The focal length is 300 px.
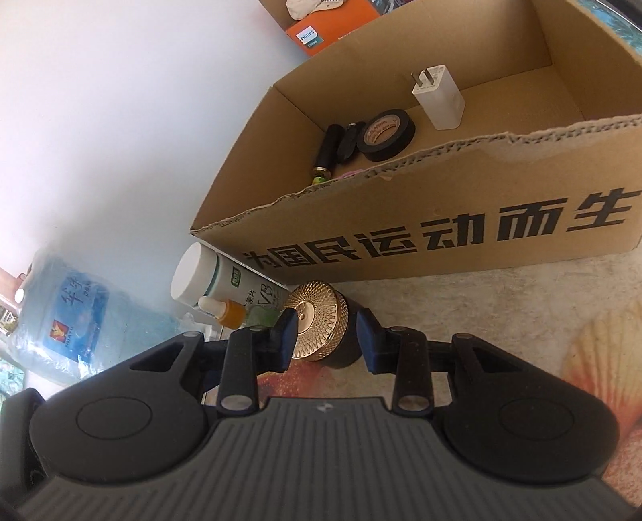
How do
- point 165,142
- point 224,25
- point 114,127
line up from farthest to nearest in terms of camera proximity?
point 224,25 > point 165,142 > point 114,127

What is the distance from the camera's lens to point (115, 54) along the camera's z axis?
0.680 meters

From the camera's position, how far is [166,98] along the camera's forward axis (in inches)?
32.97

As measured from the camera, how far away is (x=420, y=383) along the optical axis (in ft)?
0.210

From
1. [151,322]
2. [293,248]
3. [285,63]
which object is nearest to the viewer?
[293,248]

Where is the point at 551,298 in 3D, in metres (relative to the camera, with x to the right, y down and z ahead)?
(0.141, 0.033, 0.147)

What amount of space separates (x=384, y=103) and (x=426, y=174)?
25.2 centimetres

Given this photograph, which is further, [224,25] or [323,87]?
[224,25]

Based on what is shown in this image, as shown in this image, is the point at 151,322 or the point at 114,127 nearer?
the point at 151,322

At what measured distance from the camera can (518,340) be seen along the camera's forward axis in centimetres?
15.3

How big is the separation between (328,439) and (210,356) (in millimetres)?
49

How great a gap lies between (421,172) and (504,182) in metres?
0.035

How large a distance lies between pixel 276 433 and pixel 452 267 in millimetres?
173

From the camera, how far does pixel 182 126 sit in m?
0.883

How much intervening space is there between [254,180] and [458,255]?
0.212m

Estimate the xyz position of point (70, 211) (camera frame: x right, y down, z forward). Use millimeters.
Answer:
(-707, -98, 605)

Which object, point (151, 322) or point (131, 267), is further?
point (131, 267)

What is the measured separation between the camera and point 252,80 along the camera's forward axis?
3.611 ft

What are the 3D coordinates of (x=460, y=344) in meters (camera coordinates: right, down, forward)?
(0.040, 0.029, 0.080)

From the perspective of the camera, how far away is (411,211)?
0.141 m

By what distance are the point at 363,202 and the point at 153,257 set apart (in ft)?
2.739

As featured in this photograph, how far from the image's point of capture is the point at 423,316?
205 mm

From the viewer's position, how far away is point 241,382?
2.54 inches
